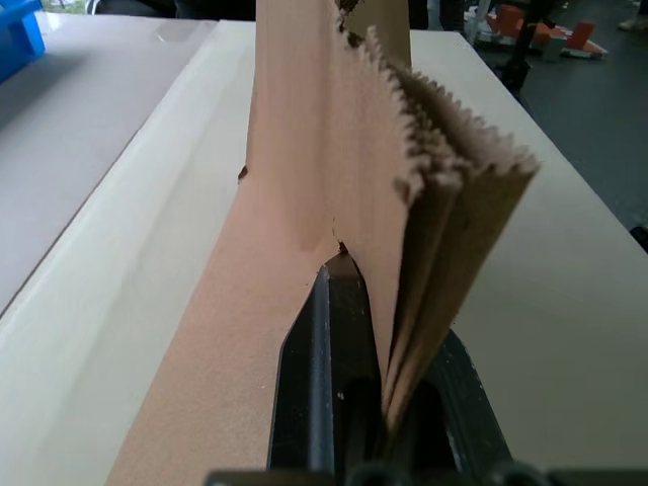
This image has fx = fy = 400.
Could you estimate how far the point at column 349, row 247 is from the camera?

9.2 centimetres

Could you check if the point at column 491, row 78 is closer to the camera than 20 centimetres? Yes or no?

no

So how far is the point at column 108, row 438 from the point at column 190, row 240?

12.1 centimetres

